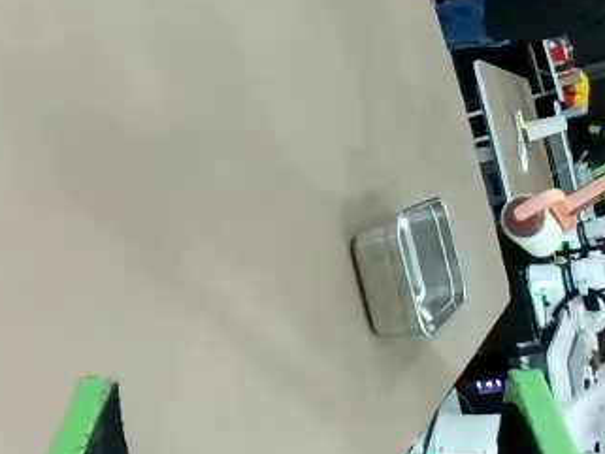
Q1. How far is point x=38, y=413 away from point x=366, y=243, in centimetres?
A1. 39.6 centimetres

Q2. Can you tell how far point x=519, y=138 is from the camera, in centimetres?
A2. 238.8 centimetres

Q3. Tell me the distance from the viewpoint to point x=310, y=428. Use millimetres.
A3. 528 millimetres

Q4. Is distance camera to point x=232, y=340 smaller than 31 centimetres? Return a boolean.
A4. false

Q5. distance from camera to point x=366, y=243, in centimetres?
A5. 65.0 centimetres

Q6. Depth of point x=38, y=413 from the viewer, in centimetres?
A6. 31.1 centimetres

